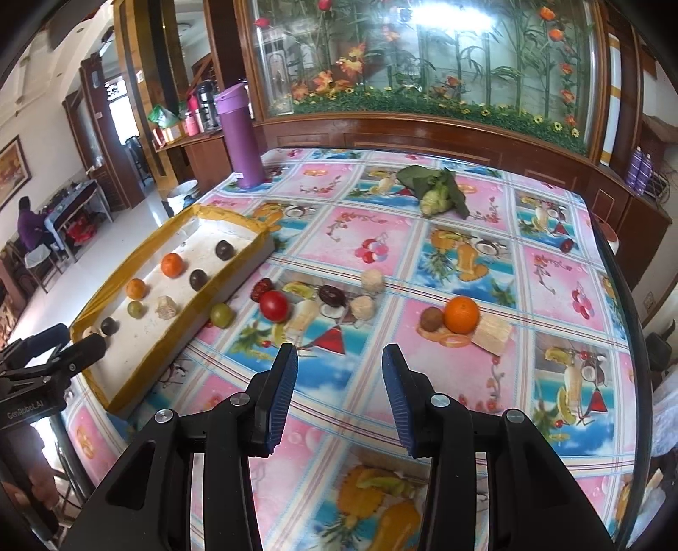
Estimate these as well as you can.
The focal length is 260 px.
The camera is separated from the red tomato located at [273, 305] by 0.24 meters.
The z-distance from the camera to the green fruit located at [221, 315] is 0.25 meters.
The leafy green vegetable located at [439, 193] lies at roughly 0.34 meters from the camera.
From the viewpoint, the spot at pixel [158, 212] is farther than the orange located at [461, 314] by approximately 2.20 meters.
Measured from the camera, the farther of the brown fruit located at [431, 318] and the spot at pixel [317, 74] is the spot at pixel [317, 74].
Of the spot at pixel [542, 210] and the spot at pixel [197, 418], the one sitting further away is the spot at pixel [542, 210].
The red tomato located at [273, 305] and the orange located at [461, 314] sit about 0.17 meters from each other.
